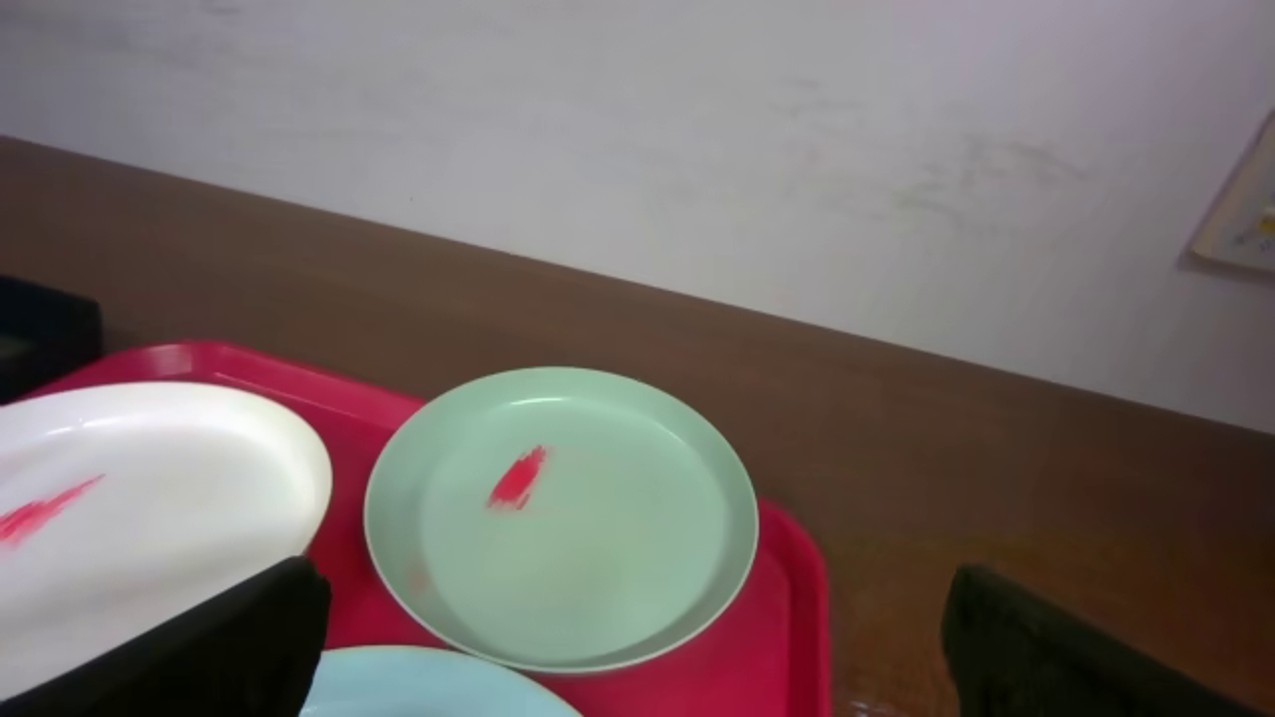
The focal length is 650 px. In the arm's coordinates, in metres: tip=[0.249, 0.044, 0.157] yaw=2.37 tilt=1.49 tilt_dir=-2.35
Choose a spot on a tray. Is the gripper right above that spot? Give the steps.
Tray: at (785, 596)
Spot straight below the gripper: below the image
Gap right in the image ≈ 0.100 m
Gap up in the image ≈ 0.153 m
Image right, in the arm's axes = (cos(yaw), sin(yaw)) = (cos(2.37), sin(2.37)) = (-0.717, 0.697)
Image up, in the arm's axes = (-sin(yaw), cos(yaw)) = (-0.697, -0.717)
Move = gap right × image right + gap up × image up = 0.100 × (-0.717, 0.697) + 0.153 × (-0.697, -0.717) = (-0.178, -0.040) m
Target = tip + move = (0.249, 0.044) + (-0.178, -0.040) = (0.071, 0.004) m
Length of the move = √((-0.178)² + (-0.040)²) = 0.182 m
Lined up (within 0.02 m)? 0.182 ≥ 0.02, so no
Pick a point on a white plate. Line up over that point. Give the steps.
White plate: at (138, 496)
Spot straight below the gripper: below the image
Gap right in the image ≈ -0.211 m
Gap up in the image ≈ 0.163 m
Image right, in the arm's axes = (cos(yaw), sin(yaw)) = (cos(2.37), sin(2.37)) = (-0.717, 0.697)
Image up, in the arm's axes = (-sin(yaw), cos(yaw)) = (-0.697, -0.717)
Move = gap right × image right + gap up × image up = -0.211 × (-0.717, 0.697) + 0.163 × (-0.697, -0.717) = (0.038, -0.264) m
Target = tip + move = (0.249, 0.044) + (0.038, -0.264) = (0.287, -0.220) m
Length of the move = √(0.038² + (-0.264)²) = 0.267 m
Lined up already (within 0.02 m)? 0.267 ≥ 0.02, so no
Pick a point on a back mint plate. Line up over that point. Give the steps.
Back mint plate: at (562, 520)
Spot straight below the gripper: below the image
Gap right in the image ≈ -0.012 m
Gap up in the image ≈ 0.179 m
Image right, in the arm's axes = (cos(yaw), sin(yaw)) = (cos(2.37), sin(2.37)) = (-0.717, 0.697)
Image up, in the arm's axes = (-sin(yaw), cos(yaw)) = (-0.697, -0.717)
Move = gap right × image right + gap up × image up = -0.012 × (-0.717, 0.697) + 0.179 × (-0.697, -0.717) = (-0.116, -0.137) m
Target = tip + move = (0.249, 0.044) + (-0.116, -0.137) = (0.133, -0.093) m
Length of the move = √((-0.116)² + (-0.137)²) = 0.180 m
Lined up already (within 0.02 m)? 0.180 ≥ 0.02, so no
